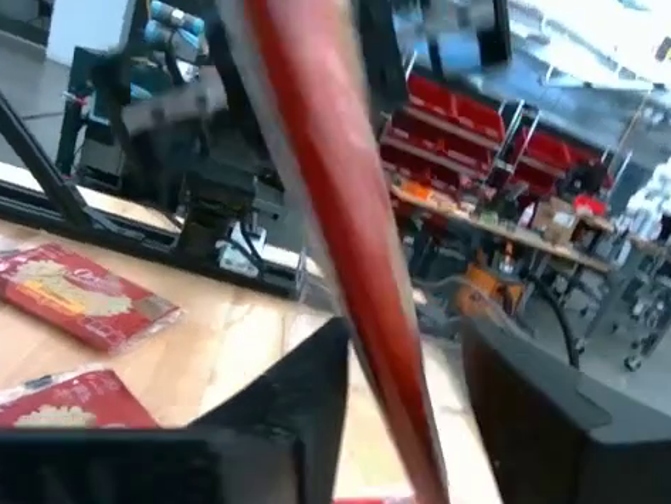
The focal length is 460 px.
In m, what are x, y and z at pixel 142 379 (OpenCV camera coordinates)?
(-0.162, 0.107, 0.392)

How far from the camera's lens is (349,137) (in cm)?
6.6

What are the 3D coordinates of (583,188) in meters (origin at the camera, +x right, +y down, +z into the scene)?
(2.245, -0.577, 4.003)

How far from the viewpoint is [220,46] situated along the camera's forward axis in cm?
18.3

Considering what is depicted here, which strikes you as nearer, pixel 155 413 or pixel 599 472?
pixel 599 472

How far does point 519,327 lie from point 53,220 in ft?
11.116

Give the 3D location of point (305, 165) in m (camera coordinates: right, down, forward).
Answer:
(-0.004, -0.013, 0.067)

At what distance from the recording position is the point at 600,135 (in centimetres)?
447.2

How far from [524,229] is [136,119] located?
353.8 centimetres

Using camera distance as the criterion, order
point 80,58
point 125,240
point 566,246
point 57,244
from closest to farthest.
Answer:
1. point 57,244
2. point 125,240
3. point 80,58
4. point 566,246

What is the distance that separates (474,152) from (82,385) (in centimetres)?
389.2

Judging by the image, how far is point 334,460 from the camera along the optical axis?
0.084 m

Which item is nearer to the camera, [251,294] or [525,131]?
[251,294]

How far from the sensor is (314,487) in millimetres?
67

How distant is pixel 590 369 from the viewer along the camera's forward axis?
313.7 cm

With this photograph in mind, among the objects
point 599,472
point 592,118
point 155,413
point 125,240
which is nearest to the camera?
point 599,472

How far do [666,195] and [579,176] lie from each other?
1055 mm

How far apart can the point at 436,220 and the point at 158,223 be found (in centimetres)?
276.5

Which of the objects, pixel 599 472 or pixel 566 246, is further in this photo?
pixel 566 246

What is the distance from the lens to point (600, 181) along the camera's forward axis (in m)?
4.021

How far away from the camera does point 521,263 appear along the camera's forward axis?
337.7 cm

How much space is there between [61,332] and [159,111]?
11.30 inches

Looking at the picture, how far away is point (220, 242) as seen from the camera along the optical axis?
0.606 meters
